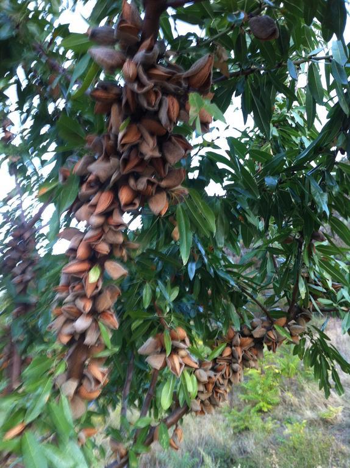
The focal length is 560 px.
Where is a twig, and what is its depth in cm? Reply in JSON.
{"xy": [274, 69], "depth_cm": 73.1}
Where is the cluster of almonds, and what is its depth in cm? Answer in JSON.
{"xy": [226, 361], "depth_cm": 99.7}
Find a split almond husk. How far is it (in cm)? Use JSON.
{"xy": [107, 58], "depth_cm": 55.5}
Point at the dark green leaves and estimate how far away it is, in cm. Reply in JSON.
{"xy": [184, 233], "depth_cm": 68.7}
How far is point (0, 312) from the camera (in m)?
0.75
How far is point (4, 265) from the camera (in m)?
0.76
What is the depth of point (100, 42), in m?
0.57
